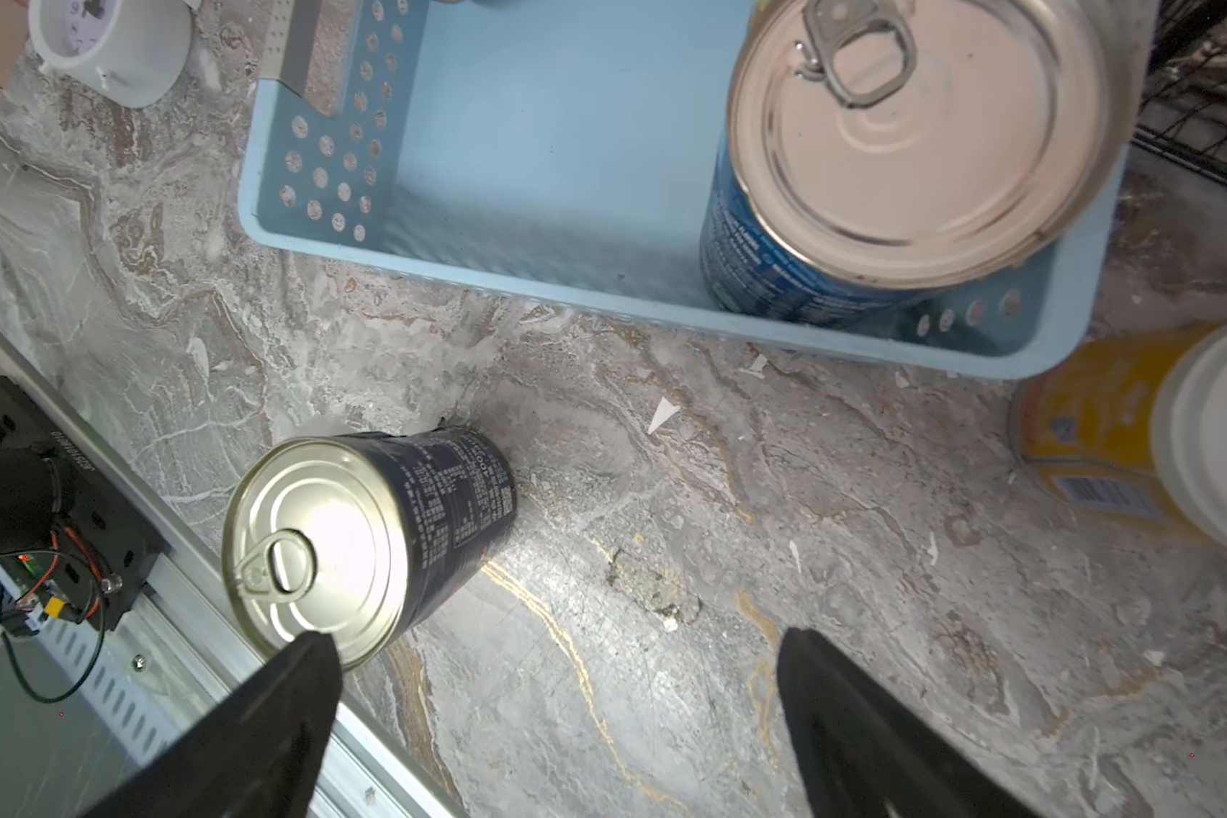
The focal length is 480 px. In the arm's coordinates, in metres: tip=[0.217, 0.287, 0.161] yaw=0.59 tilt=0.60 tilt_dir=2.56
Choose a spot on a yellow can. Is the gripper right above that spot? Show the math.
Yellow can: pixel (1111, 447)
Going straight down, the gripper lands at: (649, 518)
Gap right in the image ≈ 0.152 m
Gap up in the image ≈ 0.038 m
Image right, in the arm's axes = (cos(yaw), sin(yaw)) = (cos(0.59), sin(0.59)) = (0.831, 0.556)
Image up, in the arm's axes = (-sin(yaw), cos(yaw)) = (-0.556, 0.831)
Move = gap right × image right + gap up × image up = 0.152 × (0.831, 0.556) + 0.038 × (-0.556, 0.831) = (0.105, 0.116) m
New position = tip + move = (0.217, 0.287) + (0.105, 0.116) = (0.322, 0.403) m
Length of the move = √(0.105² + 0.116²) = 0.156 m
Lined up (within 0.02 m)? 0.156 ≥ 0.02, so no
